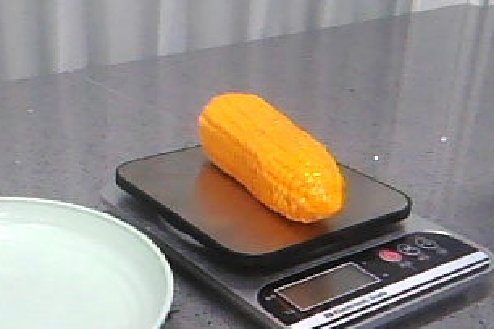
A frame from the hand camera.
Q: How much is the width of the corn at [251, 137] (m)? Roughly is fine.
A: 0.05 m.
